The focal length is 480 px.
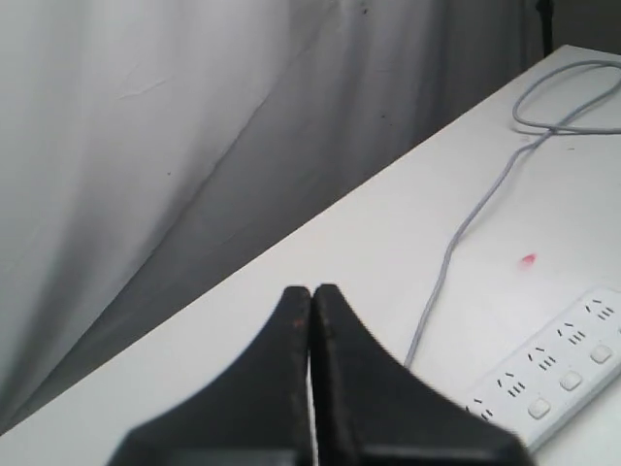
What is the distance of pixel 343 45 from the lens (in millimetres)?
1011

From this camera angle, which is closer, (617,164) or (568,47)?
(617,164)

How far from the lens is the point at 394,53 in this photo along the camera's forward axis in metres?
1.098

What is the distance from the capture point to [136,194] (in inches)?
34.37

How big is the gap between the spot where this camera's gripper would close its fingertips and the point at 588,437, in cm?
44.4

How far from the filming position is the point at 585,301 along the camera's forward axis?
50.9 centimetres

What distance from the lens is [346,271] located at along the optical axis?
2.244 feet

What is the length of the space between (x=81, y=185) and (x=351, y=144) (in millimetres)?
594

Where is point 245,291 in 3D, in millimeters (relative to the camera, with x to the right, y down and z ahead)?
(-96, 121, 718)

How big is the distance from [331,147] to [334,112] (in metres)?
0.081

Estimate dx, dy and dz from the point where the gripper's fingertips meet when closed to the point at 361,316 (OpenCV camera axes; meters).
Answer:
(0.066, 0.105, 0.499)

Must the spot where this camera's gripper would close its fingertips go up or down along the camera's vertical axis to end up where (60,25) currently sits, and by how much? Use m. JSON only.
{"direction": "up", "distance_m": 0.305}

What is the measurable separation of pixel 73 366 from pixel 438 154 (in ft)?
2.616

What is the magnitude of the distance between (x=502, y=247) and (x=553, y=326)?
5.83 inches

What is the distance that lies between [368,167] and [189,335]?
0.668 metres

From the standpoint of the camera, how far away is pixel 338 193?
117.3 centimetres

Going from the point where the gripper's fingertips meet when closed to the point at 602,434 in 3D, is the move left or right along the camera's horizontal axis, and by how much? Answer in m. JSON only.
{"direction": "right", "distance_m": 0.265}

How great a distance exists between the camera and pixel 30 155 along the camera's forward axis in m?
0.750

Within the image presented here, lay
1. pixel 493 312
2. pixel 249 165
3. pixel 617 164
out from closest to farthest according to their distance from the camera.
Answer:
1. pixel 493 312
2. pixel 617 164
3. pixel 249 165

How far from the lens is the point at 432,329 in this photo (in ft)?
1.880

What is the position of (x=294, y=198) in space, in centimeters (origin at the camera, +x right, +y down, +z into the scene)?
(-3.3, -3.0, 109.9)

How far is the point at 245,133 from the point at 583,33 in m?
0.787

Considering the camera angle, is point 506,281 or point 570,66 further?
point 570,66

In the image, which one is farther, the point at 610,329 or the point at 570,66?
the point at 570,66

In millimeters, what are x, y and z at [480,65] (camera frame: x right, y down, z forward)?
(448, -380, 1255)

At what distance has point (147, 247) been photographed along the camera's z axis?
92.8 centimetres

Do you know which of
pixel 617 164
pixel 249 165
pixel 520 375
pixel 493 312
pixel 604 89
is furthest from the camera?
pixel 249 165
